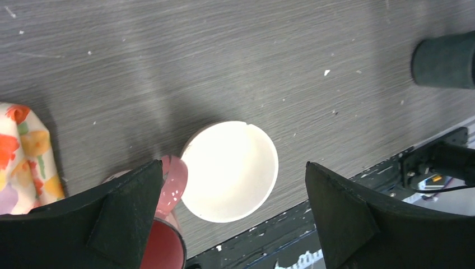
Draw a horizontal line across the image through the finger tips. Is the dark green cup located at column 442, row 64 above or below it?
In the image, the dark green cup located at column 442, row 64 is above the finger tips.
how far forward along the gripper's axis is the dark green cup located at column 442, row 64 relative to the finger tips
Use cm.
24.4 cm in the pointing direction.
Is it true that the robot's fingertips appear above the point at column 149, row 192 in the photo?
Yes.
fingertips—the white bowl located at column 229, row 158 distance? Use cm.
roughly 16.9 cm
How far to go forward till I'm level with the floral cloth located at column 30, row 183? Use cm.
I'd say 2.7 cm.
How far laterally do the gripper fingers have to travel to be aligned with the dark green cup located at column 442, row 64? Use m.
0.324 m to the right, approximately.
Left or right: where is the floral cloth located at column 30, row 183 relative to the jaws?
Confirmed: left.
